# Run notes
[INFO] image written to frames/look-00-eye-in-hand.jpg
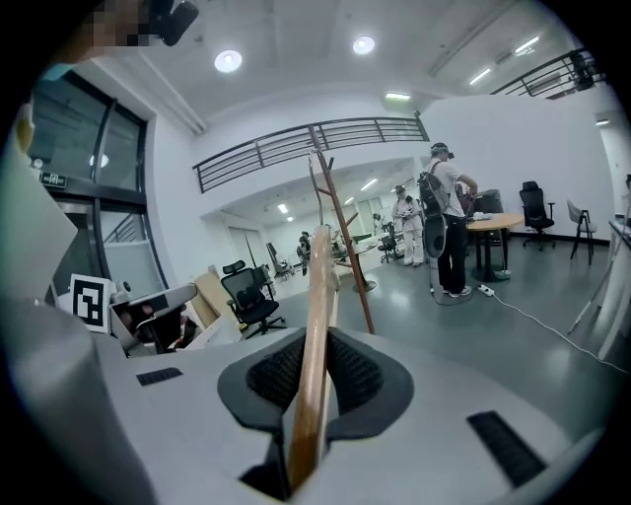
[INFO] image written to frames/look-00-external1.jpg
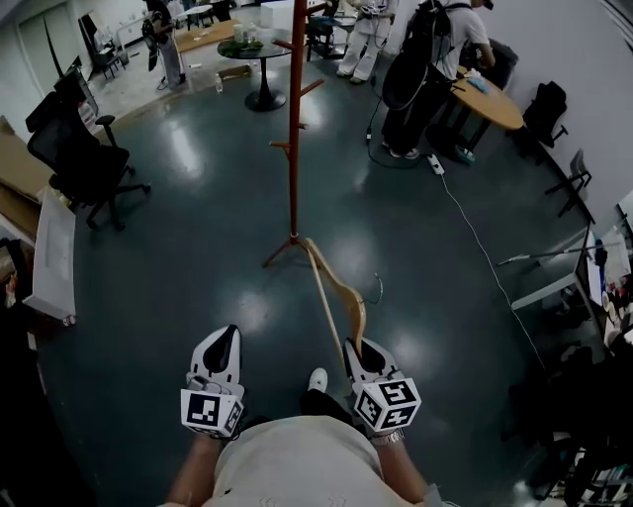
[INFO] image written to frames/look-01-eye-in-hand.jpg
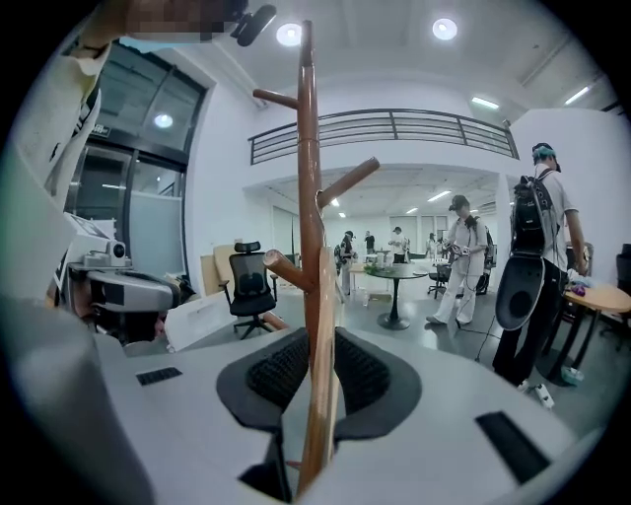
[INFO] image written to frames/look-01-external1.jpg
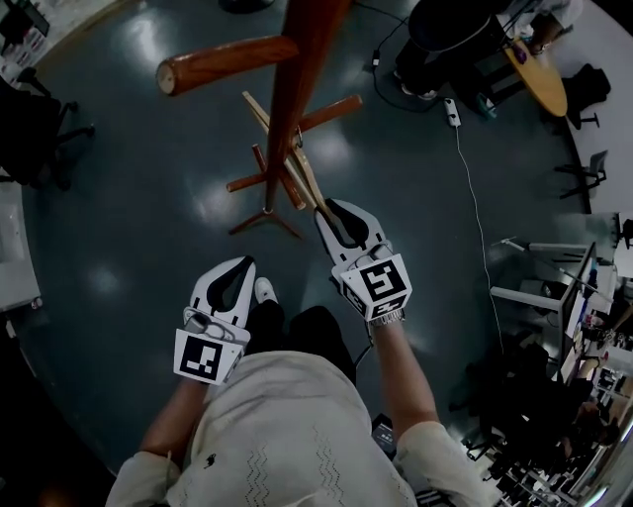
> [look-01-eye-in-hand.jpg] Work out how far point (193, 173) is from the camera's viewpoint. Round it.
approx. 184 centimeters
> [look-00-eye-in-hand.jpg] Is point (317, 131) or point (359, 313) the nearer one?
point (359, 313)
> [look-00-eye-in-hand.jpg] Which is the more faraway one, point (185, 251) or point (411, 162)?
point (411, 162)
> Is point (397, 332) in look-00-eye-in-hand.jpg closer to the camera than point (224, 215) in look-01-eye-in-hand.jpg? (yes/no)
yes
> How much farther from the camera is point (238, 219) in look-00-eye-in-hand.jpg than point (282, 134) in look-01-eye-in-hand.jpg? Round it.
229 centimeters
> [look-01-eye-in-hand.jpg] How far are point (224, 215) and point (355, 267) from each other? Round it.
approx. 308 centimeters
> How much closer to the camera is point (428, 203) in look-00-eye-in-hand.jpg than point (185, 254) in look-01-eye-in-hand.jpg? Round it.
68 centimeters
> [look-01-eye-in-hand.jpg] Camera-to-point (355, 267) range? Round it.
approx. 350 centimeters
